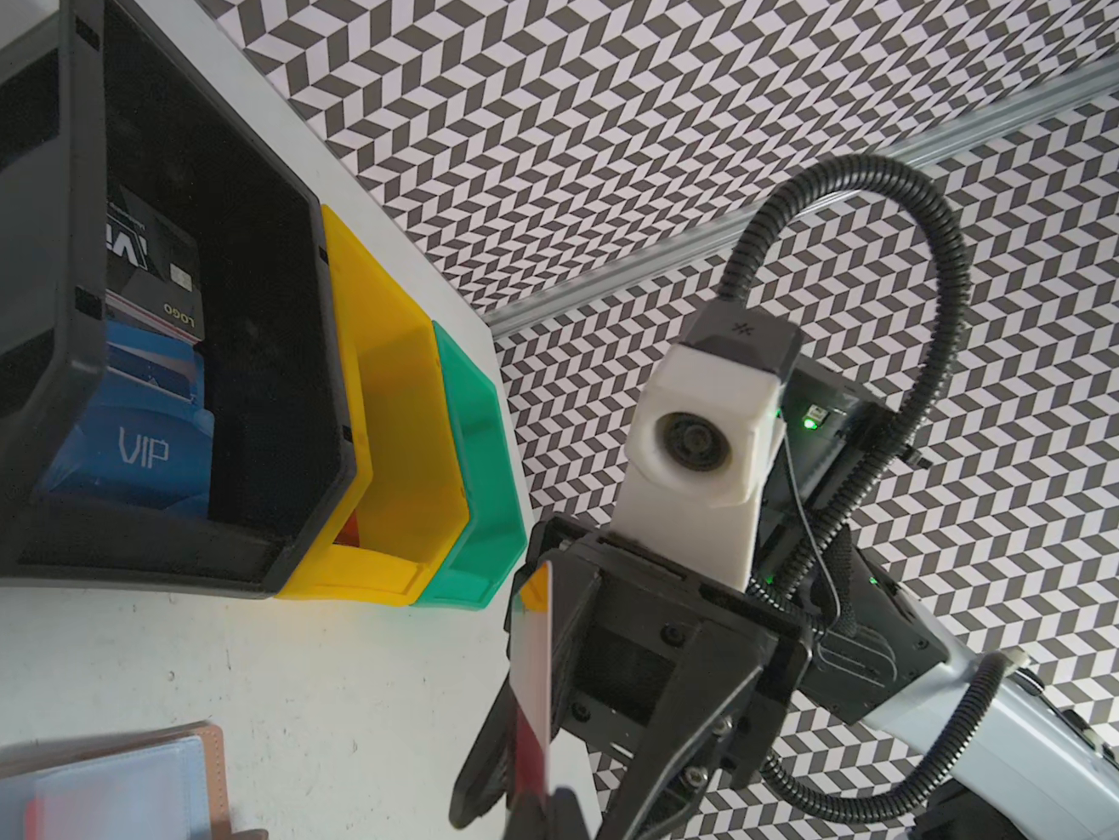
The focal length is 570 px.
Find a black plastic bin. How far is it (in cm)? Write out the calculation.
Position in the image: (85, 106)
Edge pixels: (110, 582), (138, 9)
Size in the image = √((138 − 110)² + (582 − 9)²) = 574 px
Actual size ≈ 18.4 cm
Depth = focal length × actual size ÷ size in the image = 570 × 18.4 ÷ 574 = 18.3 cm
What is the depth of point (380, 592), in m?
0.340
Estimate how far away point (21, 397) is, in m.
0.157
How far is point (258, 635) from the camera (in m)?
0.285
